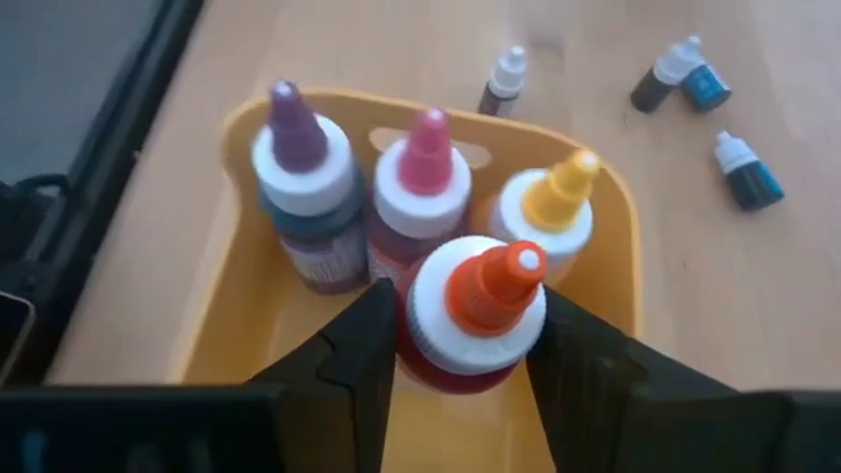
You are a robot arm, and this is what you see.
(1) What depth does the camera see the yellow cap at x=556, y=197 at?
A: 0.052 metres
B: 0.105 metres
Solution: B
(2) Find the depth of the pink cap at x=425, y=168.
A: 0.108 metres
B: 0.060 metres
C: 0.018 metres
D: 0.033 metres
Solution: A
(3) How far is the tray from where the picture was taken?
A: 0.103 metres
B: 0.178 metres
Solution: B
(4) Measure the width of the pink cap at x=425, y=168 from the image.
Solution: 0.011 metres.
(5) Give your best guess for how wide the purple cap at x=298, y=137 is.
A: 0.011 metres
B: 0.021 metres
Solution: A
